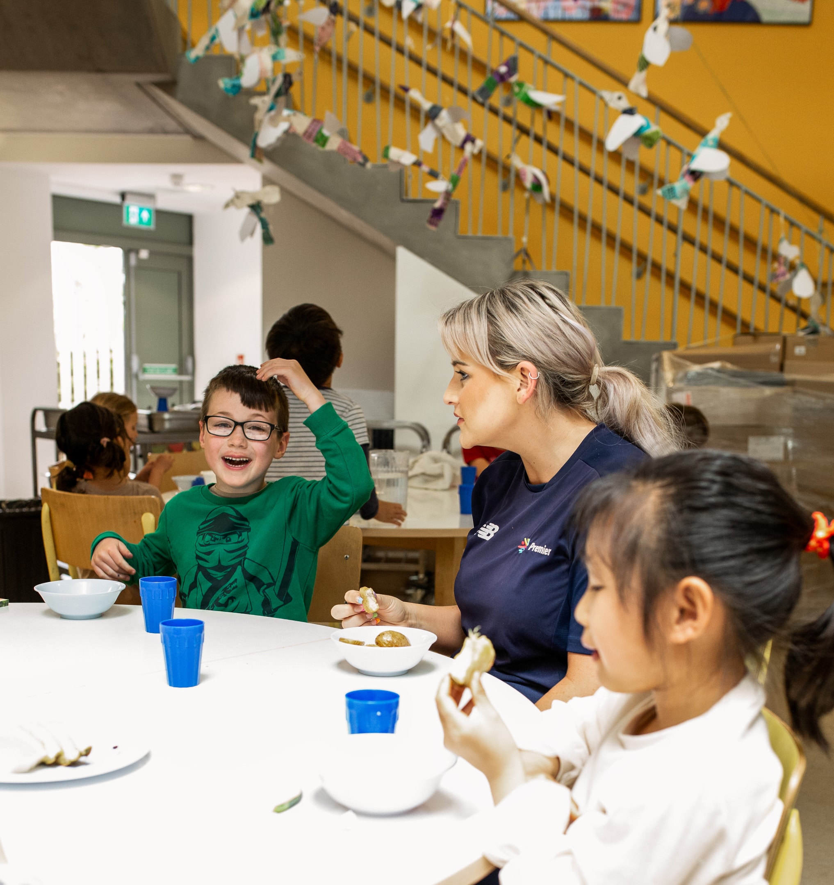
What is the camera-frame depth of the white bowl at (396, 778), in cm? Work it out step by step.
Opposite edges: (321, 764), (454, 763)
Actual span parallel to the image plane ≈ 12.8 cm
Span in the image = √((454 - 321)² + (764 - 763)²) = 133 px
Focal length ≈ 860 px
Depth = focal length · actual span / span in the image = 860 · 12.8 / 133 = 82.8 cm
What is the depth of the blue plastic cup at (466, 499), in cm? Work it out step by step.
Opposite edges: (466, 484), (463, 514)
Actual span parallel to the image plane ≈ 9.7 cm
Span in the image = √((466 - 463)² + (514 - 484)²) = 30 px
Depth = focal length · actual span / span in the image = 860 · 9.7 / 30 = 278.1 cm
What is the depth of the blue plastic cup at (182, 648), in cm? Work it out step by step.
Opposite edges: (182, 618), (182, 687)
Actual span parallel to the image plane ≈ 9.4 cm
Span in the image = 687 - 618 = 69 px
Depth = focal length · actual span / span in the image = 860 · 9.4 / 69 = 117.2 cm
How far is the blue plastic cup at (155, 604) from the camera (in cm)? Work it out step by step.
Opposite edges: (157, 576), (157, 633)
Actual span parallel to the image plane ≈ 9.6 cm
Span in the image = 633 - 576 = 57 px
Depth = focal length · actual span / span in the image = 860 · 9.6 / 57 = 144.8 cm
